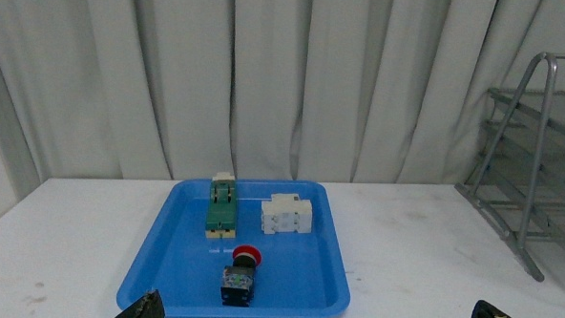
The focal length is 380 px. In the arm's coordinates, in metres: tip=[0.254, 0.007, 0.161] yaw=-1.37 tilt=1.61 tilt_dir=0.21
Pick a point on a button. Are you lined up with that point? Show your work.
Button: pixel (240, 277)
Going straight down, the gripper lands: below the picture
Error right in the picture ≈ -0.049 m
Error up in the picture ≈ 0.293 m
Picture right, in the arm's axes = (cos(yaw), sin(yaw)) = (cos(-1.37), sin(-1.37)) = (0.199, -0.980)
Picture up, in the arm's axes = (-sin(yaw), cos(yaw)) = (0.980, 0.199)
Move = error right × picture right + error up × picture up = -0.049 × (0.199, -0.980) + 0.293 × (0.980, 0.199) = (0.277, 0.106) m
Target = tip + move = (0.254, 0.007) + (0.277, 0.106) = (0.531, 0.113) m
Distance to move = √(0.277² + 0.106²) = 0.297 m
Lined up (within 0.02 m)? 0.297 ≥ 0.02, so no
